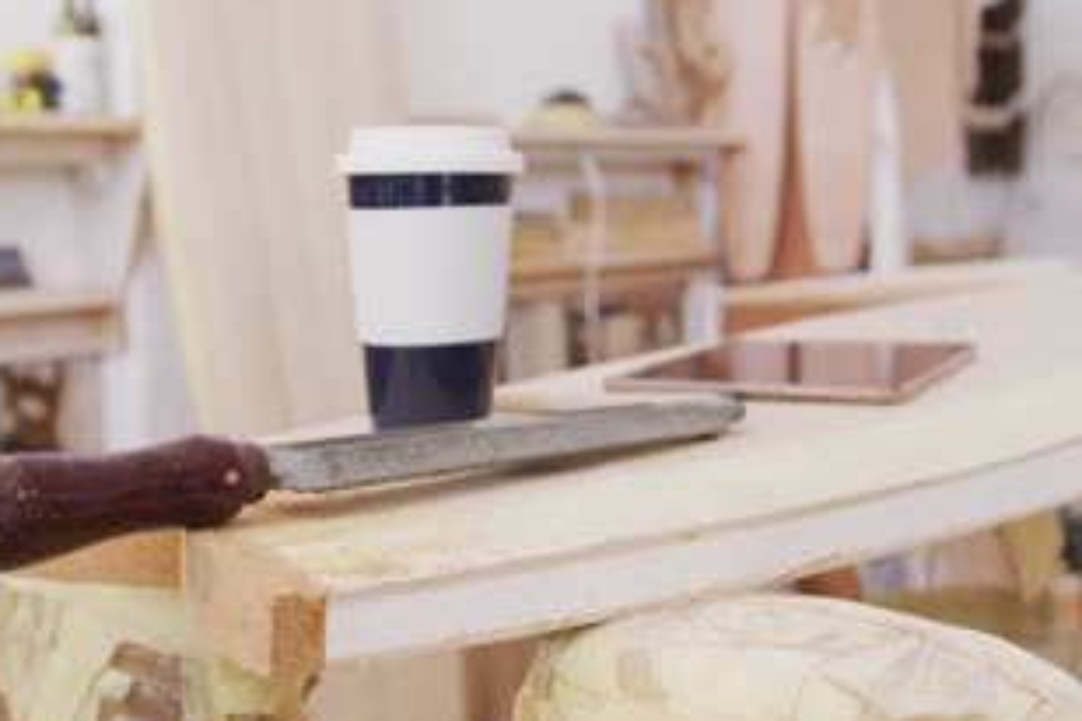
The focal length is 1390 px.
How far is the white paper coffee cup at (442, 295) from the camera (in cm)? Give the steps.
Endpoints: (426, 125), (457, 422)
True span: about 18.0 cm
Span in the image = sqrt((457 - 426)^2 + (422 - 125)^2) = 299 px
Depth = focal length * true span / span in the image = 1390 * 18.0 / 299 = 83.7 cm
